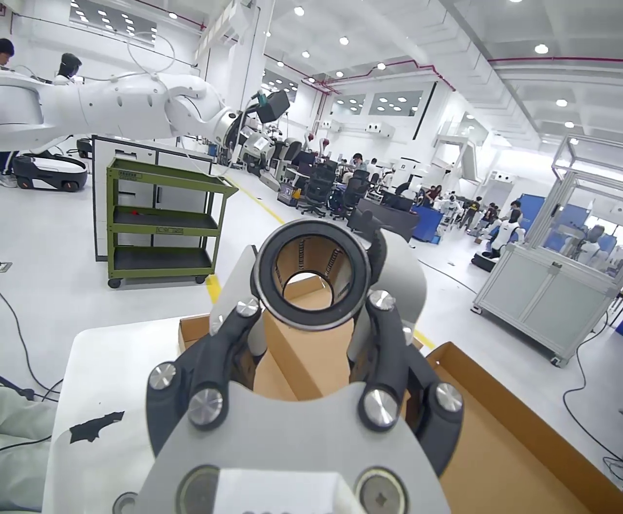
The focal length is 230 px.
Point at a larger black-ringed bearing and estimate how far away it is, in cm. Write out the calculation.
Pixel: (327, 318)
Edges: (295, 327), (328, 223)
Size in the image = √((328 - 295)² + (327 - 223)²) = 109 px
True size ≈ 4.8 cm
Distance = focal length × true size / size in the image = 230 × 4.8 / 109 = 10.1 cm
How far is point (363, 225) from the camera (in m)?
3.52
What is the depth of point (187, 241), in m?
1.76
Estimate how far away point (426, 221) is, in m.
4.06
